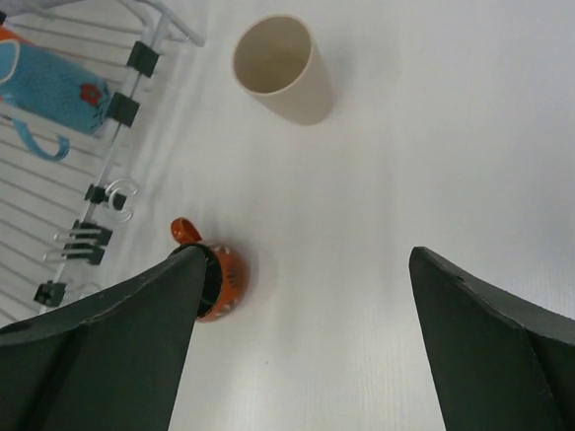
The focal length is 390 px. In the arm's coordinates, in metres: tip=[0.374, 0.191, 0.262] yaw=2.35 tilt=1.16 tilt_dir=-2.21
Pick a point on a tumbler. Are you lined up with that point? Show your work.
Tumbler: pixel (284, 67)
Where the gripper would land if lowered straight down: (389, 283)
Error right in the picture ≈ -0.088 m
Error up in the picture ≈ 0.214 m
Picture right, in the arm's axes = (cos(yaw), sin(yaw)) = (cos(2.35), sin(2.35)) = (-0.703, 0.711)
Picture up, in the arm's axes = (-sin(yaw), cos(yaw)) = (-0.711, -0.703)
Move = error right × picture right + error up × picture up = -0.088 × (-0.703, 0.711) + 0.214 × (-0.711, -0.703) = (-0.090, -0.213) m
Target = tip + move = (0.374, 0.191) + (-0.090, -0.213) = (0.284, -0.022) m
Distance to move = √((-0.090)² + (-0.213)²) = 0.231 m
Lined up (within 0.02 m)? 0.231 ≥ 0.02, so no
